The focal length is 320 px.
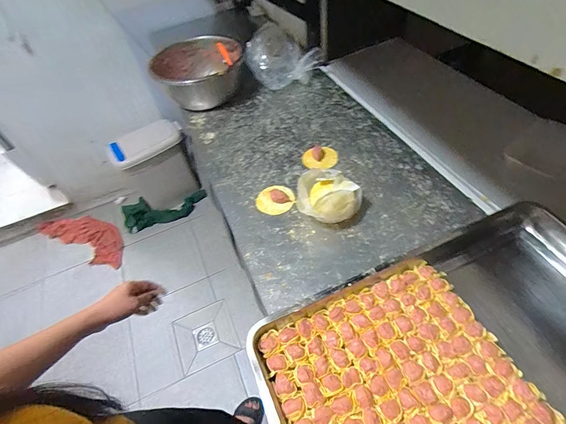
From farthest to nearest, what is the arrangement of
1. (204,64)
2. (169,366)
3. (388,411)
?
(169,366), (204,64), (388,411)

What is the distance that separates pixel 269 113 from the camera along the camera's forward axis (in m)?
0.949

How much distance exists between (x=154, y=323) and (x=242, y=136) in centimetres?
99.0

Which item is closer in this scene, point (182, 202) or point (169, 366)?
point (169, 366)

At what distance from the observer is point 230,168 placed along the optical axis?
824 millimetres

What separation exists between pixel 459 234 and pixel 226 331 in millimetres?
1100

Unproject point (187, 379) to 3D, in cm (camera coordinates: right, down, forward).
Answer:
(-38.1, 66.9, 127.9)

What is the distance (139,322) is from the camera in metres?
1.424

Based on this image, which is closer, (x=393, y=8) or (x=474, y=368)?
(x=474, y=368)

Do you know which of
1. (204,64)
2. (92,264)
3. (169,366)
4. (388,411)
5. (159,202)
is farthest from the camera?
(159,202)

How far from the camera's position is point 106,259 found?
5.467 feet

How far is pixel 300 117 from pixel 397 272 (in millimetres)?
537

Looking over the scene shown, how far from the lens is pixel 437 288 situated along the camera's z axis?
0.533m

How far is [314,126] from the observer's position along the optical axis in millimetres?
884

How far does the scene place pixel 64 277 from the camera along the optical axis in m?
1.642

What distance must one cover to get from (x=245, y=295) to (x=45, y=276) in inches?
41.02

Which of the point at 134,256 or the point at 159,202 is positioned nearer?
the point at 134,256

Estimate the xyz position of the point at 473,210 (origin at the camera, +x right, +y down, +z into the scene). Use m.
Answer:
(0.386, -0.002, 0.650)

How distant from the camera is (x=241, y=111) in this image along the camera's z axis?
971mm

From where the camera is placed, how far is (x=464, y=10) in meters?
0.641

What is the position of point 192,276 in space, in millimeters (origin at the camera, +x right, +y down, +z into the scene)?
(-439, 313, 1557)

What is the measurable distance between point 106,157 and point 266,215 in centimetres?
141.0

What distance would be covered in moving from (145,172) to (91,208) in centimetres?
42.4
